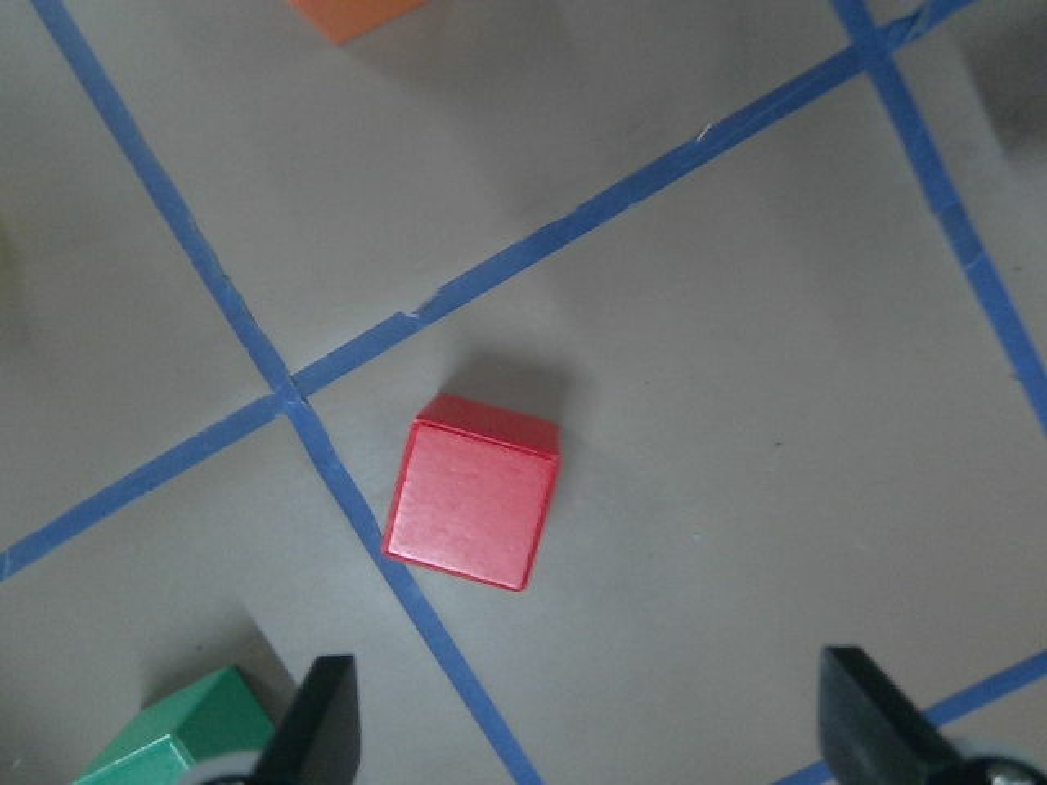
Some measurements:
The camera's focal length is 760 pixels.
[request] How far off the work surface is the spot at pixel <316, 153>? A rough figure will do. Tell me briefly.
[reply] Its height is 0 mm.
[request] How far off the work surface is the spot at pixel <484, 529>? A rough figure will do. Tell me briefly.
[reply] Its height is 47 mm.
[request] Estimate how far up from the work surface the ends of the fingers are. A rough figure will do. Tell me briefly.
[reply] The drop is 133 mm.
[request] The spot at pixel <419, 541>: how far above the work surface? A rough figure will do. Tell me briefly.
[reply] Its height is 47 mm.
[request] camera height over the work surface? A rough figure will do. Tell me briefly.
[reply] It's 283 mm up.
